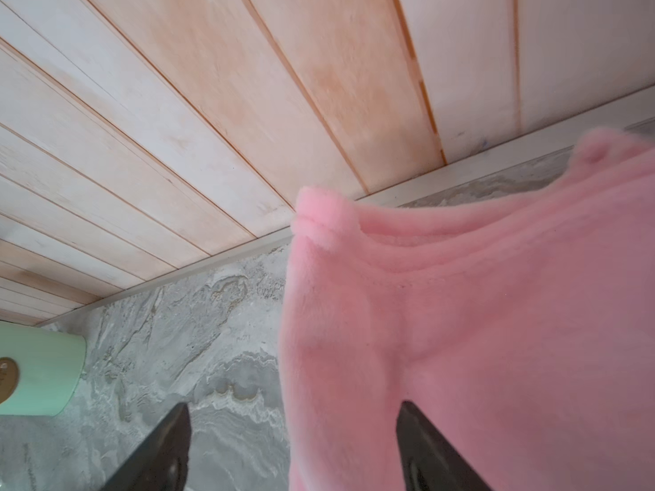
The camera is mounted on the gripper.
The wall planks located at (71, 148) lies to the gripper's left.
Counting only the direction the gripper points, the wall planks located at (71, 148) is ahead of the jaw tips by 189mm.
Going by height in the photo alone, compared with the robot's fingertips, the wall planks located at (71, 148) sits higher.
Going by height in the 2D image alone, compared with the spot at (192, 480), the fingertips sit higher.
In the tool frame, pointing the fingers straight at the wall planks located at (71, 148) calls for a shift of 186mm to the left and 48mm up.
